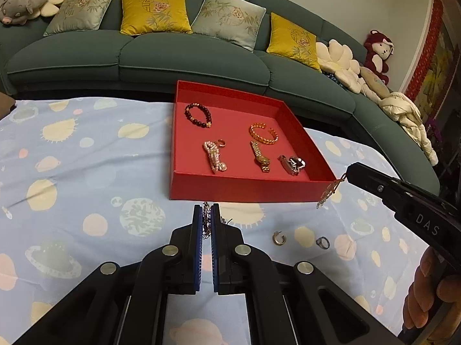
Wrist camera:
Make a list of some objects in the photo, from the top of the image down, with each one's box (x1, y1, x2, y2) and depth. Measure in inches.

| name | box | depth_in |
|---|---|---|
| yellow pillow | [266, 13, 321, 72] | 42.3 |
| red box | [170, 81, 335, 202] | 16.3 |
| gold wristwatch | [250, 141, 270, 172] | 12.0 |
| ring | [316, 237, 330, 250] | 9.0 |

